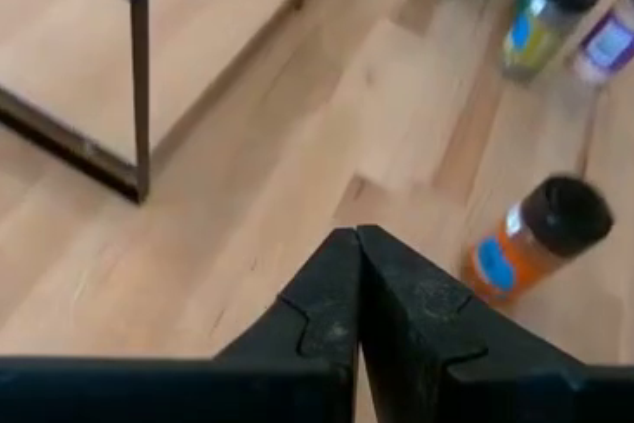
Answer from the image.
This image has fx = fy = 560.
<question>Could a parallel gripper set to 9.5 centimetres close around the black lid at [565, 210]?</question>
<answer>Yes</answer>
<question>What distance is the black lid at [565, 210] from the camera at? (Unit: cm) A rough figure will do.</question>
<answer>31 centimetres</answer>
